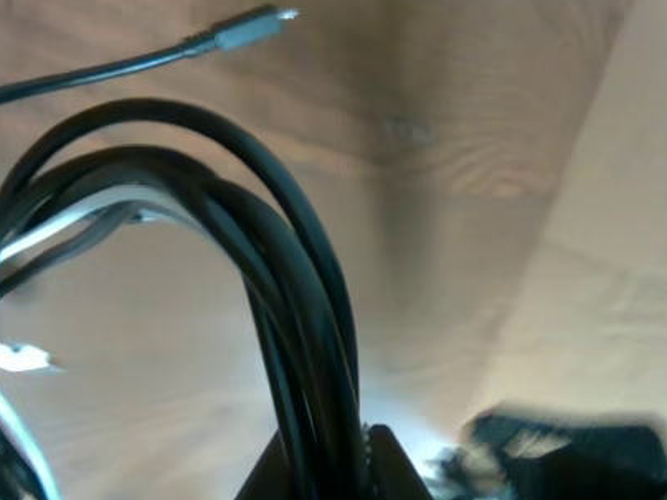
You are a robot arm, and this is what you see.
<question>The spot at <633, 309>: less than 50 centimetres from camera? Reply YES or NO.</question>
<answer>NO</answer>
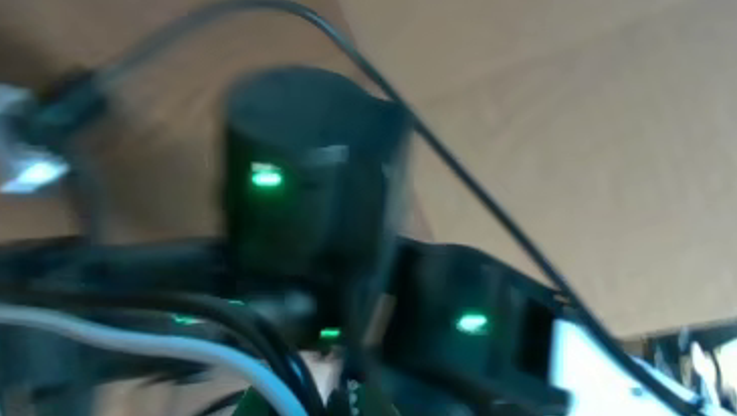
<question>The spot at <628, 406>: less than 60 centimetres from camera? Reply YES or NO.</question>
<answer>YES</answer>
